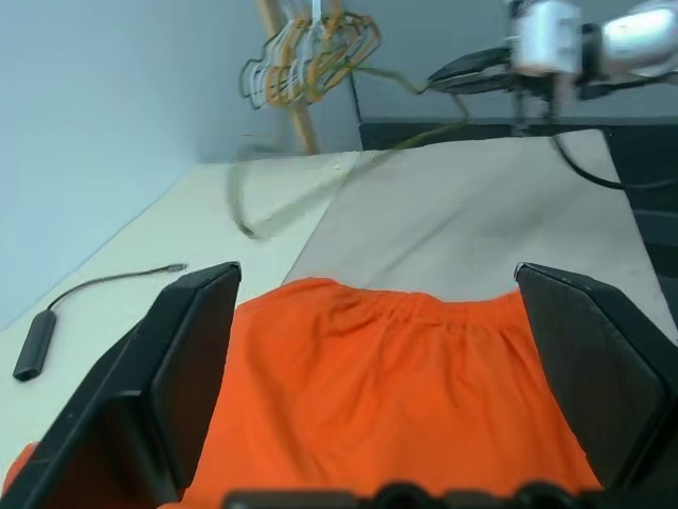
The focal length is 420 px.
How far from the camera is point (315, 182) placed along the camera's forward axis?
0.733 meters

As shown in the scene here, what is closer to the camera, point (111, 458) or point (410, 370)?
point (111, 458)

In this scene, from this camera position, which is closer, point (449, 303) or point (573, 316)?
point (573, 316)

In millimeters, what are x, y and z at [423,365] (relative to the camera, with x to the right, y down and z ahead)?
(72, 92, 350)

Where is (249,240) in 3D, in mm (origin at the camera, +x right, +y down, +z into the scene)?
(-133, -25, 630)

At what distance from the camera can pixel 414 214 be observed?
57.4 centimetres

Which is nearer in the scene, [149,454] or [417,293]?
[149,454]

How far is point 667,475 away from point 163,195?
0.874 m

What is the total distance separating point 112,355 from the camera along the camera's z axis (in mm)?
66

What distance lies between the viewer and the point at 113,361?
0.212ft

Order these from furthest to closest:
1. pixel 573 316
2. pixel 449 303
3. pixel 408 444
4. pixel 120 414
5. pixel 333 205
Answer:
1. pixel 333 205
2. pixel 449 303
3. pixel 408 444
4. pixel 573 316
5. pixel 120 414

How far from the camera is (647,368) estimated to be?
62 millimetres

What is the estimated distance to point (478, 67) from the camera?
0.347 m

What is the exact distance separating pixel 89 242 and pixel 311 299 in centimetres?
46.5

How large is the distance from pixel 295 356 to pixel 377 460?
12.3 centimetres

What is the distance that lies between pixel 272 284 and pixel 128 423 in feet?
1.546

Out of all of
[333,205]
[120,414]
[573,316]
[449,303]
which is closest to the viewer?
[120,414]

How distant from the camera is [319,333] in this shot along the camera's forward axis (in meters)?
0.401

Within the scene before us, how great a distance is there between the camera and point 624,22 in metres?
0.323

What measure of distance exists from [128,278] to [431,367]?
1.612ft

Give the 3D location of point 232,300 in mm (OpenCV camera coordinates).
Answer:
(-25, 10, 99)

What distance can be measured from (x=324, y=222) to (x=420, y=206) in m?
0.140

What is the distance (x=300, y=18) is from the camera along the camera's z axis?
72.6cm
